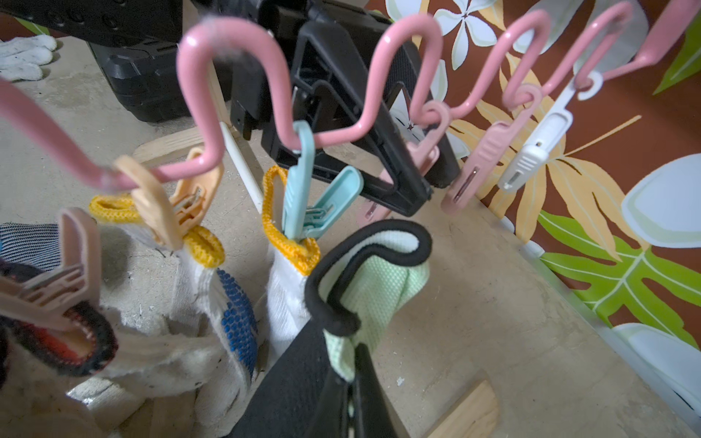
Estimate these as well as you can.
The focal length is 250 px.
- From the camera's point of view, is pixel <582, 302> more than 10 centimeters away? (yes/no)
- Yes.
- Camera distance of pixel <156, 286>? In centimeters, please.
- Approximately 25.1 centimeters.
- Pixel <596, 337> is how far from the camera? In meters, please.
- Approximately 0.289 meters.
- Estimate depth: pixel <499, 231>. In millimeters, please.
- Approximately 362 millimeters.
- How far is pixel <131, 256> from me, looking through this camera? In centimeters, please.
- Approximately 26.1 centimeters.
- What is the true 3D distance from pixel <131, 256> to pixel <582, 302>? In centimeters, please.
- Approximately 55.1 centimeters.
